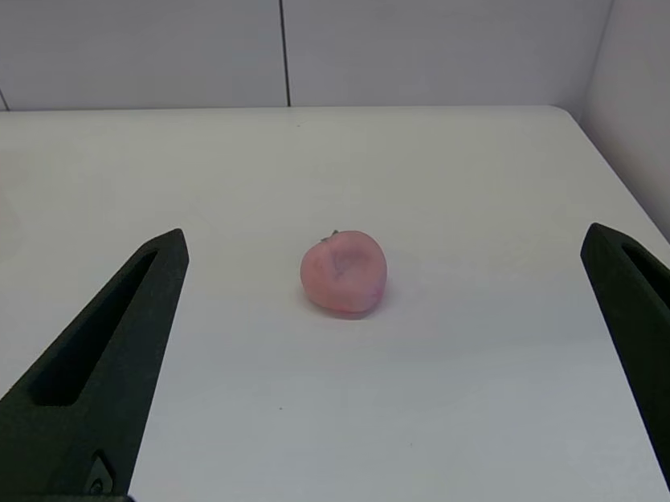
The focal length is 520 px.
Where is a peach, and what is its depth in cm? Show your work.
Position in the image: (344, 272)
Opposite edges: (300, 274), (387, 274)
Span in the image = 387 - 300 = 87 px
Real span ≈ 6.1 cm
Distance = focal length × real span / span in the image = 520 × 6.1 / 87 = 36.5 cm
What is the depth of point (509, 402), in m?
0.31
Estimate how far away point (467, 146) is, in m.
0.59
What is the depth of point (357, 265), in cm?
35.6
